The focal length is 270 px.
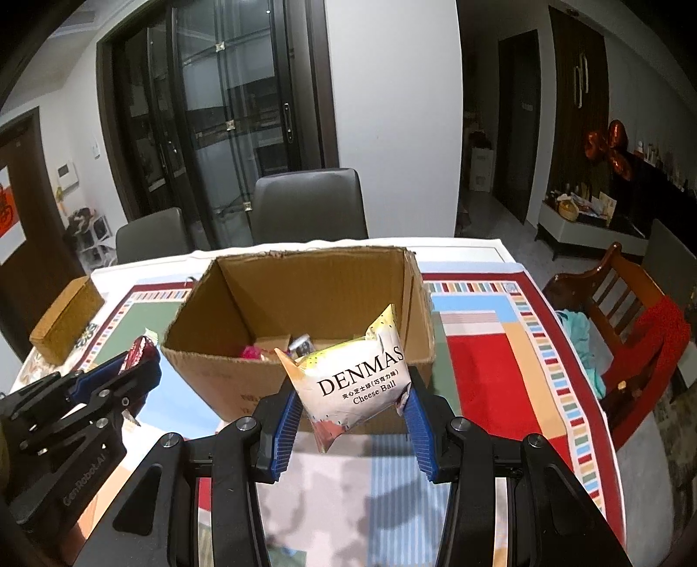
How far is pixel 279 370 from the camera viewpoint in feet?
0.599

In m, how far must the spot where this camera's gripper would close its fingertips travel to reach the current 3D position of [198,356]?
0.133

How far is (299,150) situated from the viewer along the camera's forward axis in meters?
1.211

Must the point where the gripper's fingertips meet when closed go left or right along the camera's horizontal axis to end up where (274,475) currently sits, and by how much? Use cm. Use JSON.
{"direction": "left", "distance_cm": 2.2}

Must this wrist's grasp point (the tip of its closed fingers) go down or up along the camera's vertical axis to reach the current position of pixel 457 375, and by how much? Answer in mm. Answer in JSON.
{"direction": "down", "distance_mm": 61}

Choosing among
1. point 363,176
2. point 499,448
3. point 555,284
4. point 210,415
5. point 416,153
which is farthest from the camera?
point 363,176

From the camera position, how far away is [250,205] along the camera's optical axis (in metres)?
1.451

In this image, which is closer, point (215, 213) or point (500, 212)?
point (215, 213)

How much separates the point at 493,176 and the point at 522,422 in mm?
3454

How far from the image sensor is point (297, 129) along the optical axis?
113.4 centimetres

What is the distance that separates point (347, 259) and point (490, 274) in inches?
13.38

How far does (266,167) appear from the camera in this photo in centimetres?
130.2

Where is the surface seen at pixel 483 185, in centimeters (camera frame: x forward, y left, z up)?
(290.8, -167.0, 146.5)

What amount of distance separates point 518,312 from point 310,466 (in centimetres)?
39.3

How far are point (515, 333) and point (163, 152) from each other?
76.87 inches

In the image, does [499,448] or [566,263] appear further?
[566,263]

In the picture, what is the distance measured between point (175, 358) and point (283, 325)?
183 mm

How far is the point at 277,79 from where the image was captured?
947 millimetres

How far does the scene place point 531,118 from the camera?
1.706m

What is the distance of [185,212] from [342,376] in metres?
1.930

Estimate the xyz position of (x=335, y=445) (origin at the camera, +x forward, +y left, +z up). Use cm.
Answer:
(26.5, 1.9, -16.0)

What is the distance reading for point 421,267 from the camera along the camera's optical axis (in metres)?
0.516

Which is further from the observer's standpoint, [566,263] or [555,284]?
[566,263]

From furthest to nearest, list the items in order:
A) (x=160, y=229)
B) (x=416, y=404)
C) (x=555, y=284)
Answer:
1. (x=160, y=229)
2. (x=555, y=284)
3. (x=416, y=404)

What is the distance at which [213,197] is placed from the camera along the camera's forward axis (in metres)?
1.428

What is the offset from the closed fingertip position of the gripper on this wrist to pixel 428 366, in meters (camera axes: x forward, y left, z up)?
(0.044, -0.050, -0.008)

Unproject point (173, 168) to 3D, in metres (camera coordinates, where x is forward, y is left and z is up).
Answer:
(1.301, 1.161, 0.853)
